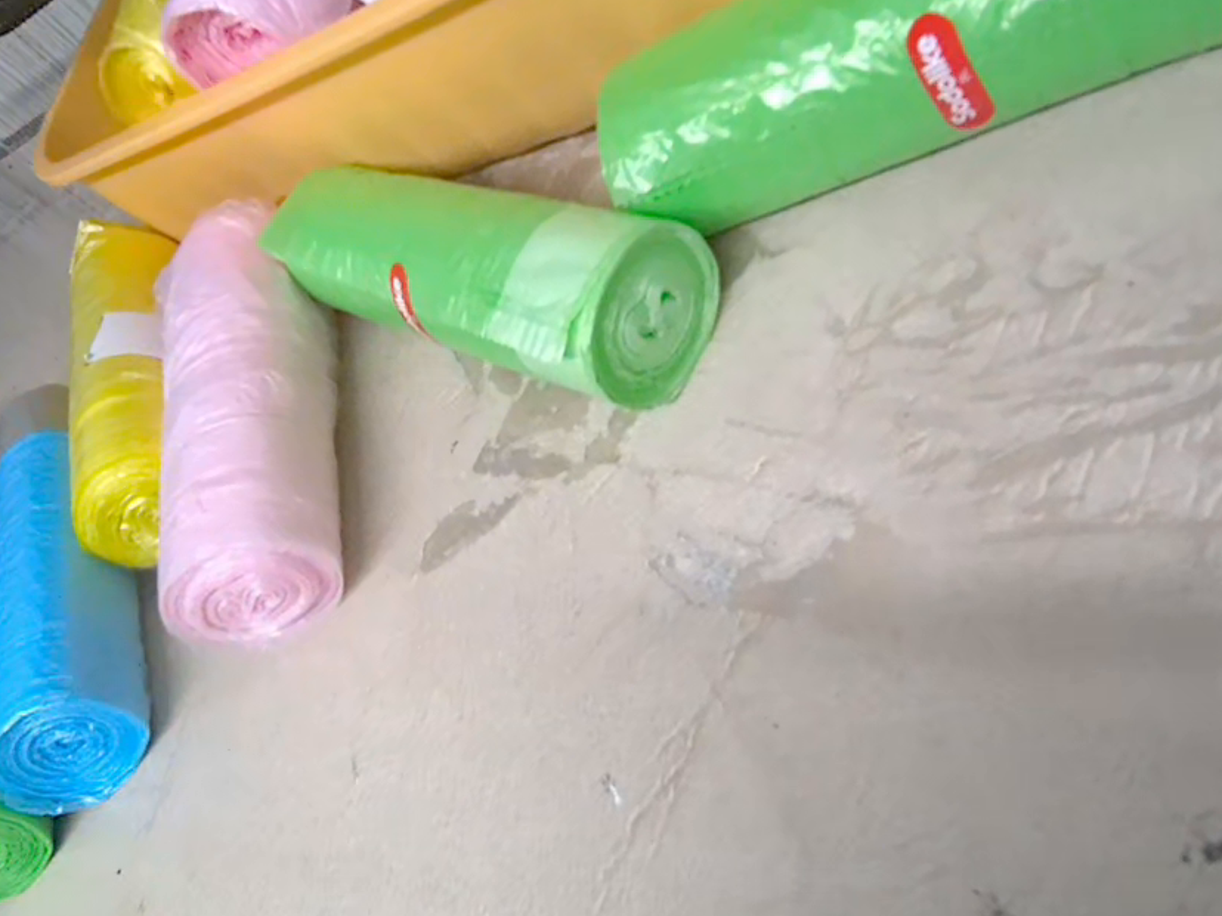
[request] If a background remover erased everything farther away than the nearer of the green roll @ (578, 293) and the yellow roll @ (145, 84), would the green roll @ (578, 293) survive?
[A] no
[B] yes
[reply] B
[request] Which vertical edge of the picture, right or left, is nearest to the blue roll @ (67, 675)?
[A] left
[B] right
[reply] A
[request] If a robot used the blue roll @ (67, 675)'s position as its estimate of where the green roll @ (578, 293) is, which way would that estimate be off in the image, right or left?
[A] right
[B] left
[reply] B
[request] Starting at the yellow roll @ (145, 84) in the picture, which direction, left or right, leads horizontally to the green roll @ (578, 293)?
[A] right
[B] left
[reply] A
